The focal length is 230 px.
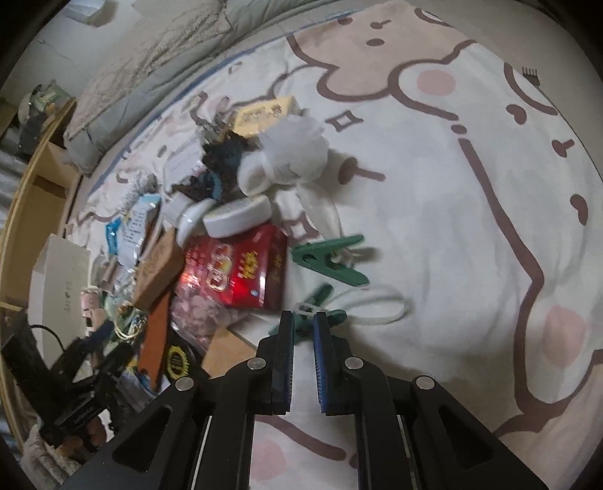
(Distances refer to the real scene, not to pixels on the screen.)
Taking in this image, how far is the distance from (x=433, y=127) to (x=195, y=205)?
0.200m

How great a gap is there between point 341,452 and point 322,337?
9.5cm

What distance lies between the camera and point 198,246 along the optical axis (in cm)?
17.3

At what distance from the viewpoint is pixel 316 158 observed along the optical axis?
13.6 centimetres

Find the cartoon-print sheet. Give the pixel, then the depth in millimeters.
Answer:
(452, 189), 125 millimeters

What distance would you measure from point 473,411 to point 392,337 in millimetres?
75

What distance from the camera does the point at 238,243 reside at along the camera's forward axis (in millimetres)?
156

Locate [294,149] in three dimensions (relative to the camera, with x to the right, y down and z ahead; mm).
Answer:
(-5, -69, 134)

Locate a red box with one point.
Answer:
(237,264)

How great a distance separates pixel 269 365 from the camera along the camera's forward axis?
78 millimetres

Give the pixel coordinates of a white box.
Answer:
(57,279)

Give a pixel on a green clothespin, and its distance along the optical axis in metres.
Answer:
(337, 317), 0.131 metres

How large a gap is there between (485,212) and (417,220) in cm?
4.9

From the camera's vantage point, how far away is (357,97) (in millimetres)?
176

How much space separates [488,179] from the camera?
11.5cm

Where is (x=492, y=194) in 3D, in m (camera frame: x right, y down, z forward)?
(0.125, -0.043, 0.112)

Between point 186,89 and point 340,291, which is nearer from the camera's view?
point 340,291

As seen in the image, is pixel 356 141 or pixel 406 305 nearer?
pixel 406 305

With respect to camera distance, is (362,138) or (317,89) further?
(317,89)

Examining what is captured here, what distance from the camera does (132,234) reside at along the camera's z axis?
229 mm

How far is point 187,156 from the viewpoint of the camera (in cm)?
24.3
